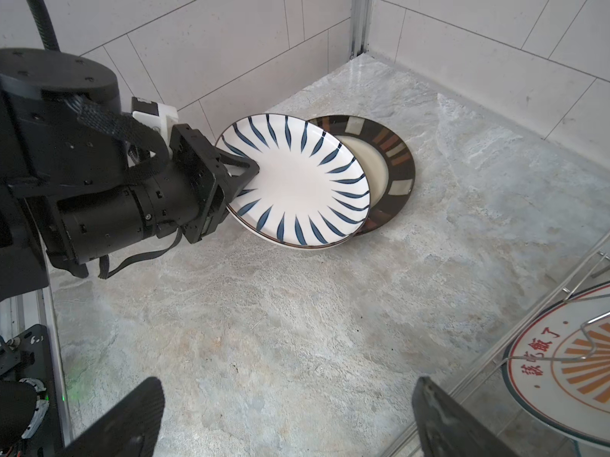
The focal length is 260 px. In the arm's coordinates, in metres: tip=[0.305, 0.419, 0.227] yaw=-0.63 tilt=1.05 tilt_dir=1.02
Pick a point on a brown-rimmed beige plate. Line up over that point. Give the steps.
Brown-rimmed beige plate: at (392, 158)
Spot straight below the gripper: (307, 413)
Error right in the image: about 0.147 m
Error up in the image: about 0.298 m
Image right, in the arm's axes = (cos(yaw), sin(yaw)) = (cos(-0.63), sin(-0.63)) = (0.808, -0.589)
Image up, in the arm's axes = (-sin(yaw), cos(yaw)) = (0.589, 0.808)
Move = error right * image right + error up * image up = 0.147 * (0.808, -0.589) + 0.298 * (0.589, 0.808) = (0.294, 0.154) m
Target = tip + move = (0.305, 0.419) + (0.294, 0.154) = (0.599, 0.573) m
Distance to move = sqrt(0.294^2 + 0.154^2) = 0.332 m
Lined up before the move (within 0.02 m)? 0.332 >= 0.02, so no
